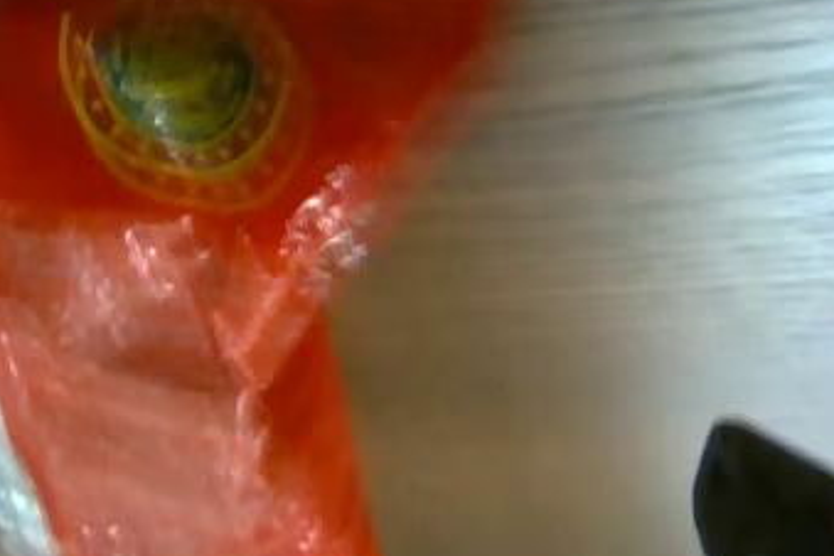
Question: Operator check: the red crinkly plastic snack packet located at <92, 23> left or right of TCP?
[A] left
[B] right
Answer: [A] left

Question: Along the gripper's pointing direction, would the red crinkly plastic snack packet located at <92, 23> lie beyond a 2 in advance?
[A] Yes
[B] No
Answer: [B] No

